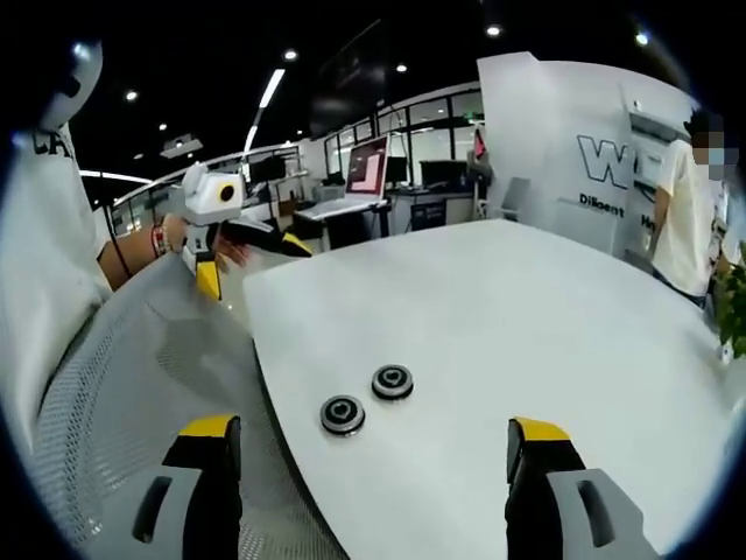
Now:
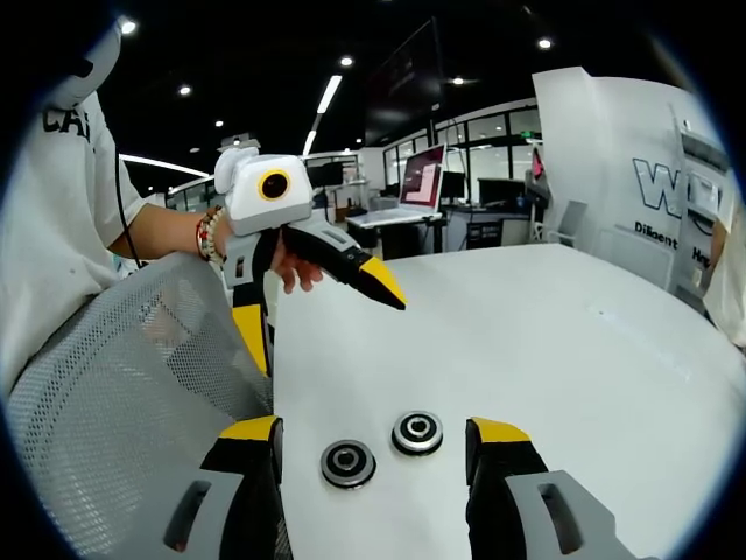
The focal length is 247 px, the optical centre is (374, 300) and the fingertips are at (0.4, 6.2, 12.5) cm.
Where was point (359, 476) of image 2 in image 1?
[353, 422]
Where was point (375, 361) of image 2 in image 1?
[346, 330]
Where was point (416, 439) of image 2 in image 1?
[392, 386]
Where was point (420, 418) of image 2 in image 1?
[393, 370]
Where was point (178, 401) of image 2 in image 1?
[184, 388]
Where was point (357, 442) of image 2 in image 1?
[347, 396]
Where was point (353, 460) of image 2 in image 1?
[347, 410]
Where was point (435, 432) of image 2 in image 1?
[406, 380]
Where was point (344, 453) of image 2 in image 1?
[339, 405]
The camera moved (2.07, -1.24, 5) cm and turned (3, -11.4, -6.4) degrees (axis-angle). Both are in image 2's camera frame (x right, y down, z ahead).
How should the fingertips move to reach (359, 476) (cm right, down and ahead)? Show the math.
Match in image 1: (353, 422)
Lens distortion: too large to triangulate
Depth: about 14.9 cm
Right of the camera: about -1.1 cm
Down from the camera: about 12.9 cm
Offset = (right, down, depth) - fingertips = (-1.1, 12.9, 14.9) - (0.4, 6.2, 12.5) = (-1.5, 6.7, 2.4) cm
Would closing now pinch that exact spot? no
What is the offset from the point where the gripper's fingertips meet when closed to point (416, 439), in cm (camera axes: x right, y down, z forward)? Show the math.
Match in image 1: (392, 386)
Lens distortion: too large to triangulate
Depth: about 17.7 cm
Right of the camera: about 3.4 cm
Down from the camera: about 11.3 cm
Offset = (right, down, depth) - fingertips = (3.4, 11.3, 17.7) - (0.4, 6.2, 12.5) = (3.0, 5.1, 5.2) cm
Would closing now pinch that exact spot? no
